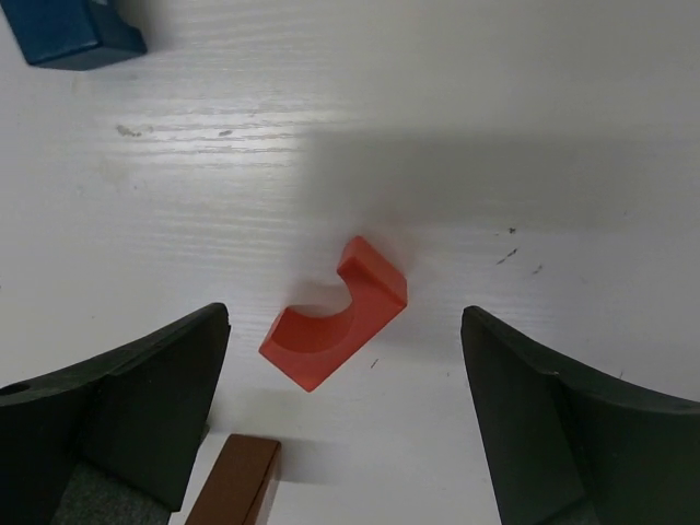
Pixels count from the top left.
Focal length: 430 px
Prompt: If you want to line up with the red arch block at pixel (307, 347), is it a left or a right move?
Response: Left

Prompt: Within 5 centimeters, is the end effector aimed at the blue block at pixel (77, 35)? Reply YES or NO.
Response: NO

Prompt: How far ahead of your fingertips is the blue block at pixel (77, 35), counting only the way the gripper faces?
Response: 0.066 meters

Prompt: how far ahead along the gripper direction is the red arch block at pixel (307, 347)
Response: 0.006 meters

